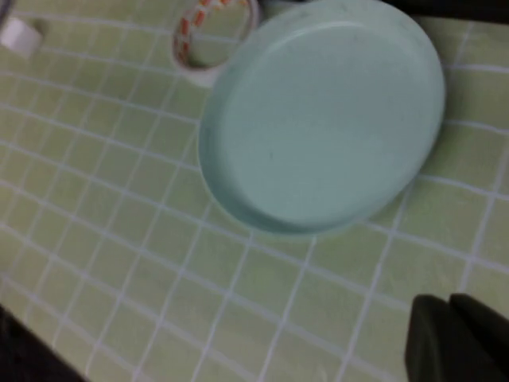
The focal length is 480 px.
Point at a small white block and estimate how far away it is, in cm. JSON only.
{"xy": [20, 37], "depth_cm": 56.5}
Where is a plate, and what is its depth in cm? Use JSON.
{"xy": [322, 114], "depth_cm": 36.3}
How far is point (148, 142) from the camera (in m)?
0.438
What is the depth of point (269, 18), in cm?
42.0
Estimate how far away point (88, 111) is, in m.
0.490
